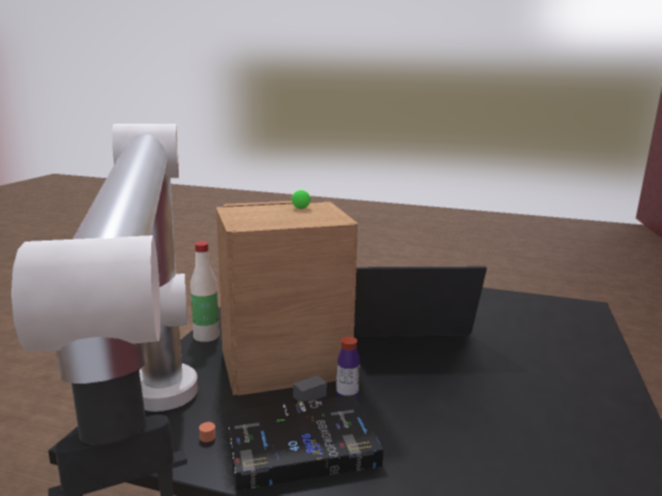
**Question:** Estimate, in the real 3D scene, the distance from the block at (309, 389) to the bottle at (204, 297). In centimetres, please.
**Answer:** 35.4cm.

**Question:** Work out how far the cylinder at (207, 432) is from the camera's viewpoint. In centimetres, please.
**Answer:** 93.9cm.

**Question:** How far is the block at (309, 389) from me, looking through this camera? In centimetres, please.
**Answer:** 105.4cm.

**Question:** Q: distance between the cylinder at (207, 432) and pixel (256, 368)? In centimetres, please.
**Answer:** 16.9cm.

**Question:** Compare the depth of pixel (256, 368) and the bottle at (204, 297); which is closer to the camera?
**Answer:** Pixel (256, 368).

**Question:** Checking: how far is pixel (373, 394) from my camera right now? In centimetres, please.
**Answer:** 109.4cm.

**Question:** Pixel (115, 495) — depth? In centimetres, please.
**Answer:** 170.1cm.

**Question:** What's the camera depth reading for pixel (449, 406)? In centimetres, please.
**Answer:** 105.9cm.

